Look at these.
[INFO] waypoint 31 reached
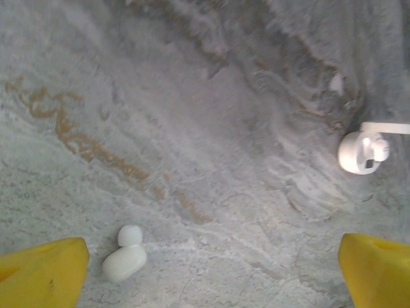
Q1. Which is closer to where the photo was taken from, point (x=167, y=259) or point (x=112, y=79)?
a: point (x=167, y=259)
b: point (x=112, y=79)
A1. b

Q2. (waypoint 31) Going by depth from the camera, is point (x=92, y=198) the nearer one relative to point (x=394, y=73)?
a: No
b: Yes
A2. b

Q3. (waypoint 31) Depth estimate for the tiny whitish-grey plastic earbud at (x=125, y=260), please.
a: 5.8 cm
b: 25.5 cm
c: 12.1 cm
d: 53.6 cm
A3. c

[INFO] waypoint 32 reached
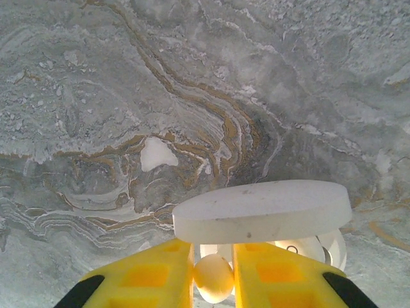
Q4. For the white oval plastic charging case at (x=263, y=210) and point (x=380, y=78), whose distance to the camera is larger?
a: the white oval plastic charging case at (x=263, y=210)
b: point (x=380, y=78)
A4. b

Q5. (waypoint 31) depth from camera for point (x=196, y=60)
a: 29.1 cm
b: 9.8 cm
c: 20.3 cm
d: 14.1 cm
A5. d

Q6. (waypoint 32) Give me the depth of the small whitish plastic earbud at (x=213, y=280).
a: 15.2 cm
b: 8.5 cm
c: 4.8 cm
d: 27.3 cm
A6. b

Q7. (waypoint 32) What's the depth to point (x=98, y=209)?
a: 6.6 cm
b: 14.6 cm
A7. b

